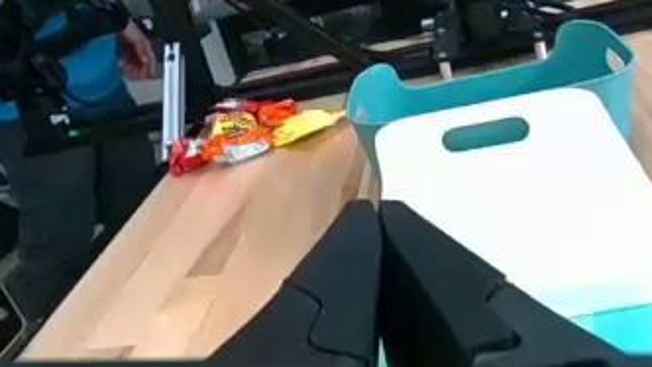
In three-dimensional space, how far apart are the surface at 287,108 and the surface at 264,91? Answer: 108 millimeters
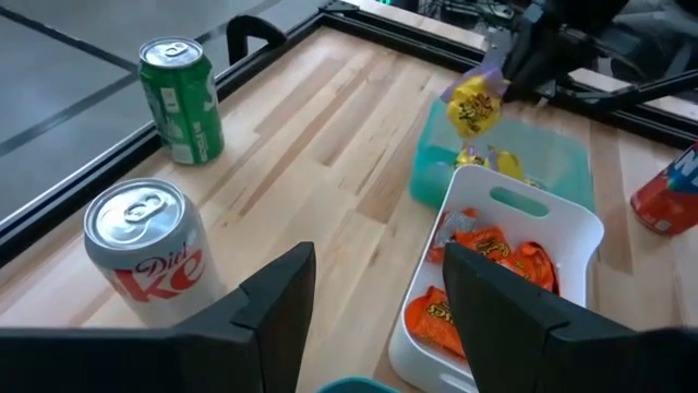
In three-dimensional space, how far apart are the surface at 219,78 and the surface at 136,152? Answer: 165 millimeters
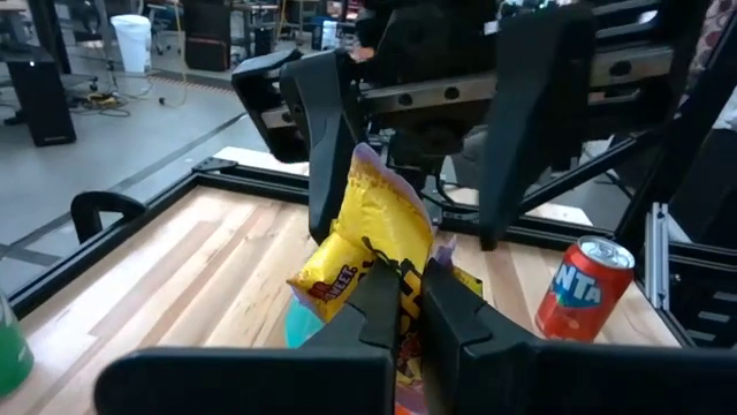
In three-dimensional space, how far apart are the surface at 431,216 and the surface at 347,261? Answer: 526 millimeters
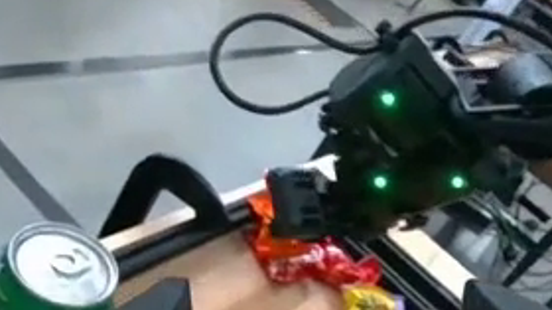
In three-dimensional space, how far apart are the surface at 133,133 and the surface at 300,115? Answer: 1131 millimeters
